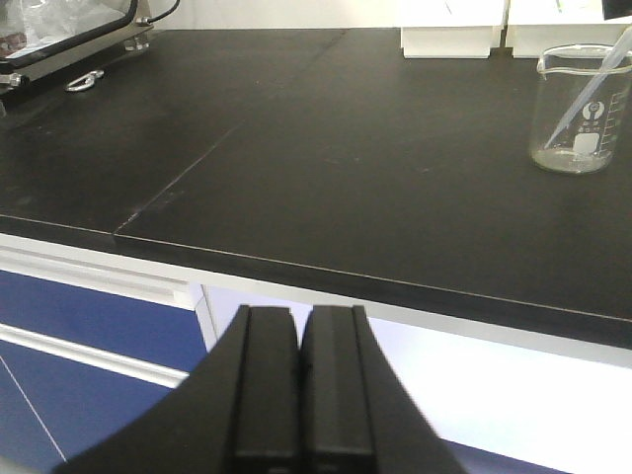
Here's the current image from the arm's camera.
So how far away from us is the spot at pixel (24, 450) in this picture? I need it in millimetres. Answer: 935 millimetres
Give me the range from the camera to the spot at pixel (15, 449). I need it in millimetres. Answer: 950 millimetres
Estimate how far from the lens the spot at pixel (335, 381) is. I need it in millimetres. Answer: 86 millimetres
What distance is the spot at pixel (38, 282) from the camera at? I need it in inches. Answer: 22.7 inches
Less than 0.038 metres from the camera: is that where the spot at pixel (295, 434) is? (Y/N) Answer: N
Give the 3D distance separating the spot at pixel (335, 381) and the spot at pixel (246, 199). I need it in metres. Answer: 0.375 metres
